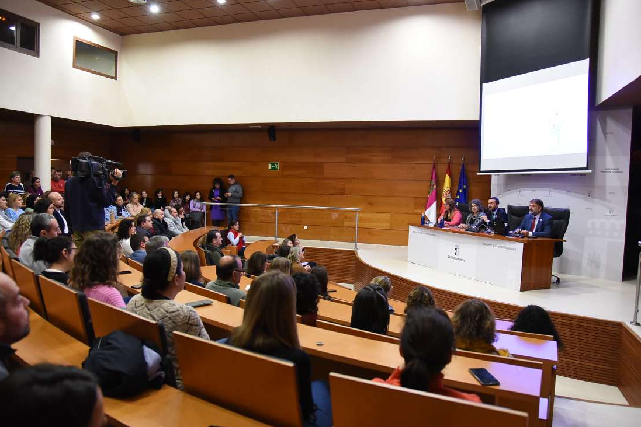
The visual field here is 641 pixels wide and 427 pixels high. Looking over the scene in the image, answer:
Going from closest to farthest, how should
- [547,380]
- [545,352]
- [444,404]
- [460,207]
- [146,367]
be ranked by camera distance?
[444,404], [146,367], [547,380], [545,352], [460,207]

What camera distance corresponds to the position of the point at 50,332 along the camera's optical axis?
236 cm

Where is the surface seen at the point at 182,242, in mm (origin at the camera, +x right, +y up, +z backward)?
(-2274, -486, -7159)

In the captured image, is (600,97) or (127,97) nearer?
(600,97)

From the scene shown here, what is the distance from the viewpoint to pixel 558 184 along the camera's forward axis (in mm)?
6935

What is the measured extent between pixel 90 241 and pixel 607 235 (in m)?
6.80

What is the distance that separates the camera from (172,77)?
9.66 m

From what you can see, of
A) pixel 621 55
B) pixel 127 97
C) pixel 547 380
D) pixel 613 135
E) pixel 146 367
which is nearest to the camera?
pixel 146 367

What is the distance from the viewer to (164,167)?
435 inches

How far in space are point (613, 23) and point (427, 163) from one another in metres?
4.04

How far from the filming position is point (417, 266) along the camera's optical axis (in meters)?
7.06

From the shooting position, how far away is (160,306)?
2009 millimetres

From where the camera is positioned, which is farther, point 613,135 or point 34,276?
point 613,135

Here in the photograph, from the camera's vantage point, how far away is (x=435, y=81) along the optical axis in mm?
7945

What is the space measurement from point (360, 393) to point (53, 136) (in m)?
10.9

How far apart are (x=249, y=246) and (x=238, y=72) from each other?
12.6 ft

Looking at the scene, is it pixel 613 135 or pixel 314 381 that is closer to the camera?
pixel 314 381

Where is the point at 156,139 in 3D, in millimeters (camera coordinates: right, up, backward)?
(-4176, 1880, -11053)

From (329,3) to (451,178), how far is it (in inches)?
163

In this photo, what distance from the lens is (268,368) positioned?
1.46m

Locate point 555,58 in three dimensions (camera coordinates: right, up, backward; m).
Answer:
(3.50, 2.30, -6.48)

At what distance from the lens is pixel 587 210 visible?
6.61 metres

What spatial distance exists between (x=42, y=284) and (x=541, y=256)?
528cm
